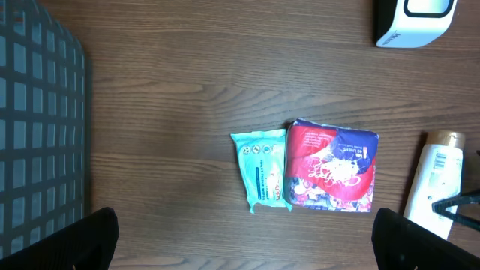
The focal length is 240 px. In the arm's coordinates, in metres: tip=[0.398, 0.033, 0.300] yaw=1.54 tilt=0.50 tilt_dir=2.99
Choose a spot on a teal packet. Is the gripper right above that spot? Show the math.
Teal packet: at (260, 145)
Going straight down, the gripper lands at: (228, 163)
Error right in the image ≈ 0.049 m
Error up in the image ≈ 0.030 m
Image right, in the arm's axes = (cos(yaw), sin(yaw)) = (cos(1.54), sin(1.54)) = (0.031, 1.000)
Image up, in the arm's axes = (-sin(yaw), cos(yaw)) = (-1.000, 0.031)
Move = error right · image right + error up · image up = 0.049 · (0.031, 1.000) + 0.030 · (-1.000, 0.031) = (-0.028, 0.050) m
Target = tip + move = (0.398, 0.033) + (-0.028, 0.050) = (0.370, 0.083) m
Length of the move = √((-0.028)² + 0.050²) = 0.057 m
Lined up (within 0.02 m)? 0.057 ≥ 0.02, so no
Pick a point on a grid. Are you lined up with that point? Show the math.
Grid: at (42, 55)
Going straight down, the gripper lands at: (228, 163)
Error right in the image ≈ -0.203 m
Error up in the image ≈ 0.124 m
Image right, in the arm's axes = (cos(yaw), sin(yaw)) = (cos(1.54), sin(1.54)) = (0.031, 1.000)
Image up, in the arm's axes = (-sin(yaw), cos(yaw)) = (-1.000, 0.031)
Move = error right · image right + error up · image up = -0.203 · (0.031, 1.000) + 0.124 · (-1.000, 0.031) = (-0.130, -0.199) m
Target = tip + move = (0.398, 0.033) + (-0.130, -0.199) = (0.268, -0.166) m
Length of the move = √((-0.130)² + (-0.199)²) = 0.238 m
Lined up (within 0.02 m)? 0.238 ≥ 0.02, so no
